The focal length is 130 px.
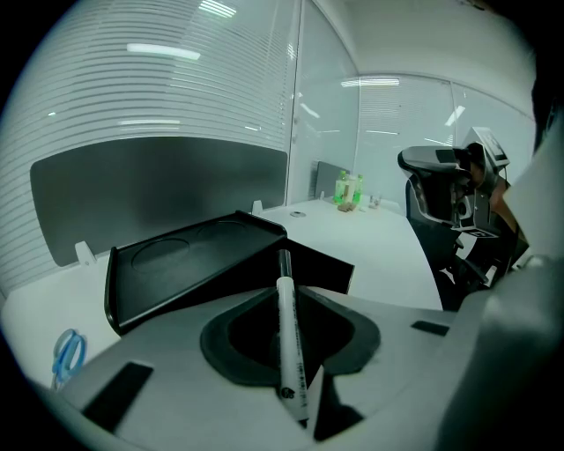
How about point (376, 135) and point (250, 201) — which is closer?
point (250, 201)

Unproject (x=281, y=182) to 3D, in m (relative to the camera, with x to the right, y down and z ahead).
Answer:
(-0.010, -0.172, 0.563)

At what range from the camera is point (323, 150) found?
0.826 m

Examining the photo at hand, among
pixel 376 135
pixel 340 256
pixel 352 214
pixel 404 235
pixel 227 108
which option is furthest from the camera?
pixel 376 135

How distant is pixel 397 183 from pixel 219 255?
182.0 centimetres

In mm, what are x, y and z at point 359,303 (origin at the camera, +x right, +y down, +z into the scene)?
(44, 48, 65)

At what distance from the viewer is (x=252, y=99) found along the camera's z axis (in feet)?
1.204

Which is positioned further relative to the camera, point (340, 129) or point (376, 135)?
point (376, 135)

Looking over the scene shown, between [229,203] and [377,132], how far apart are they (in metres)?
1.814

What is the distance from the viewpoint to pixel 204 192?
334 mm

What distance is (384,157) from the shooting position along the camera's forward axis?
1241 mm

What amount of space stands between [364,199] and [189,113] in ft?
4.289

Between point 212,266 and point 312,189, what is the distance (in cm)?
80.2

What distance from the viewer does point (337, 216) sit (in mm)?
580

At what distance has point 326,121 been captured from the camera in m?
0.752

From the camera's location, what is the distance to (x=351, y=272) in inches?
6.35

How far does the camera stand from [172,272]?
11.5cm

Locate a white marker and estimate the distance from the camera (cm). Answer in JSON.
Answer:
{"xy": [287, 339], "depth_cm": 7.7}
